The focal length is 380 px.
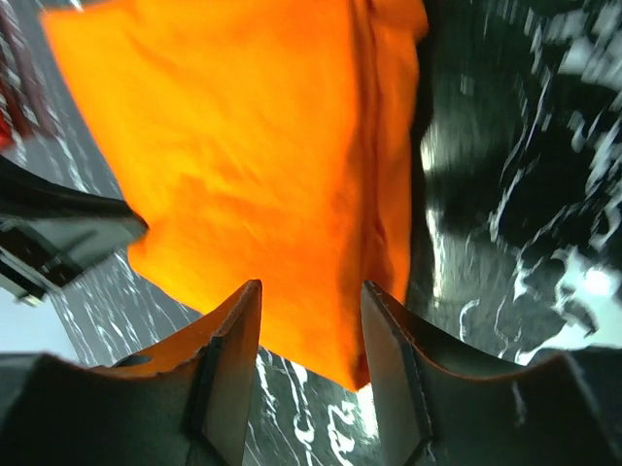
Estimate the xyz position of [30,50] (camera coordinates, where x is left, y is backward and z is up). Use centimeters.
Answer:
(26.4, -34.9, 17.3)

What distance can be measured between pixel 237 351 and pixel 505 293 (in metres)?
0.11

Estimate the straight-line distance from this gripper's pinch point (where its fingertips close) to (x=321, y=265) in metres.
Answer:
0.04

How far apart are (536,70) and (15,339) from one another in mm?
950

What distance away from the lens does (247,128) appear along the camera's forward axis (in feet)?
0.62

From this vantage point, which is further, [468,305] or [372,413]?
[372,413]

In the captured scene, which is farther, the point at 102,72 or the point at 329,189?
the point at 102,72

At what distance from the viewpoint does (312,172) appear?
0.17 metres

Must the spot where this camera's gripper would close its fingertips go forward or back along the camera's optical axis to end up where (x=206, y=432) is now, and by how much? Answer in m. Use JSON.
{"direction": "back", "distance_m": 0.077}

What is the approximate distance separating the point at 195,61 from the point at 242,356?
0.16 m

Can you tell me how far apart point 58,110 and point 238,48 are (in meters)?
0.29

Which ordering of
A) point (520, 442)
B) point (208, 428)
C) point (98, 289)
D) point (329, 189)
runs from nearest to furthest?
point (520, 442) → point (208, 428) → point (329, 189) → point (98, 289)

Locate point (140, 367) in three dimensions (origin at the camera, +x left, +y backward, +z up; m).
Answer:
(0.031, -0.067, -0.023)

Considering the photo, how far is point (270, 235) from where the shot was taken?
0.665 ft

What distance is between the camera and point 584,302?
0.14 meters

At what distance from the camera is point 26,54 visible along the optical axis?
1.176 ft

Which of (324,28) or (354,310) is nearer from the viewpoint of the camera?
(324,28)

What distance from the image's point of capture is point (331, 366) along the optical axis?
0.652 feet

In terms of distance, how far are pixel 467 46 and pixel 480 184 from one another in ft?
0.16

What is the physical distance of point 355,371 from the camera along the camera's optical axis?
0.628ft

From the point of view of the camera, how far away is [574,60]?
0.369 feet

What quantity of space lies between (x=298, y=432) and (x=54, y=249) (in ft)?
0.79

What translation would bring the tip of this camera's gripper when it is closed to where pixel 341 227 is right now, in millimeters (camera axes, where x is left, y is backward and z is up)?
(-13, -18, 24)

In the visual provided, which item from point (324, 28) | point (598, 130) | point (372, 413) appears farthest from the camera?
point (372, 413)

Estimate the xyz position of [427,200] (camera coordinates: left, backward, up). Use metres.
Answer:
(-0.047, -0.160, 0.015)

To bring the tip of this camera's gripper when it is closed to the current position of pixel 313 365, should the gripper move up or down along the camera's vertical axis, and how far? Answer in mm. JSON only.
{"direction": "down", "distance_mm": 51}

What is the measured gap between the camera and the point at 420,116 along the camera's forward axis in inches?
5.84
